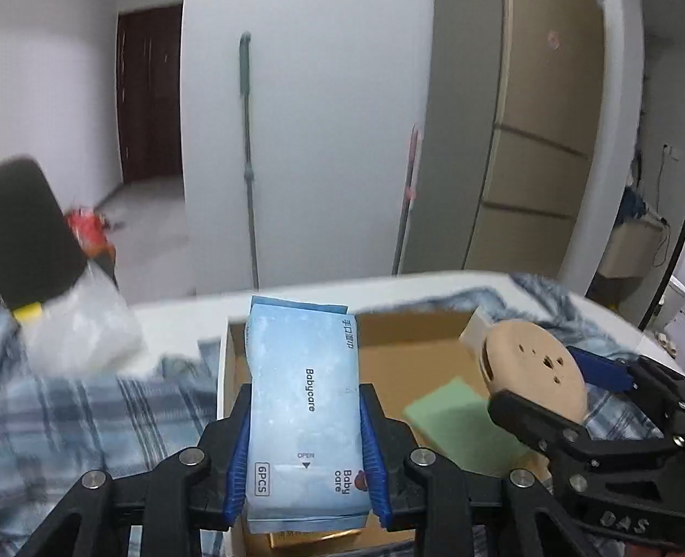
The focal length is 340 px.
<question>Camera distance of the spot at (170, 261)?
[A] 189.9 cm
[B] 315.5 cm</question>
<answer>A</answer>
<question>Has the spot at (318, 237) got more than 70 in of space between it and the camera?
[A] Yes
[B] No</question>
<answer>B</answer>
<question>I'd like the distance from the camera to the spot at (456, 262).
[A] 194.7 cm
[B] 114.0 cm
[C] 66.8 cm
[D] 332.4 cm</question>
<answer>B</answer>
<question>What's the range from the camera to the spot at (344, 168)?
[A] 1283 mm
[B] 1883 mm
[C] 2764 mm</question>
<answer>A</answer>
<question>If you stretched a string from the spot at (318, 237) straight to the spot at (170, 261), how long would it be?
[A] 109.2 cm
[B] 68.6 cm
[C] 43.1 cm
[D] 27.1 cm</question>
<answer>A</answer>
